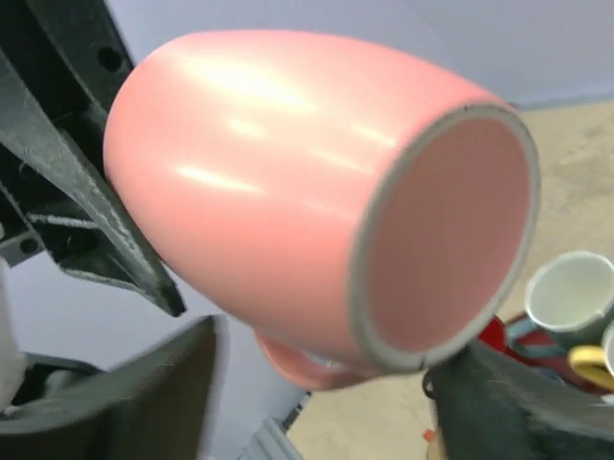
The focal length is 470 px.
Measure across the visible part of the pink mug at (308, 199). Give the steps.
True size ≈ 7.0 cm
Edges: (212, 300), (435, 66)
Size in pixels = sqrt((435 - 212)^2 + (300 - 66)^2) = 323 px
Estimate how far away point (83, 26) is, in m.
0.15
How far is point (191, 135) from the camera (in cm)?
10.5
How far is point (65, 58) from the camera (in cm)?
14.5
